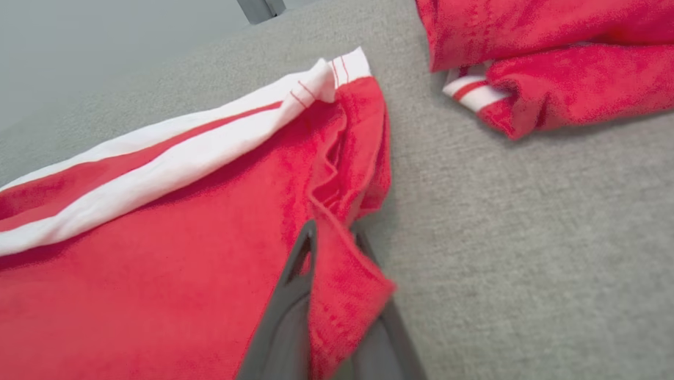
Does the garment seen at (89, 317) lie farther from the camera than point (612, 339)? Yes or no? Yes.
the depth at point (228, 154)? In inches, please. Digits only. 5.5
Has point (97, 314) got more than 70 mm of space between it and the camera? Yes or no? Yes.
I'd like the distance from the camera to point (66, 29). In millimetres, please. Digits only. 572
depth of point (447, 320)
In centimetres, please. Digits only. 10.0
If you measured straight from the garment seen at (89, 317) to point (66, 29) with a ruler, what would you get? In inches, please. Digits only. 25.3
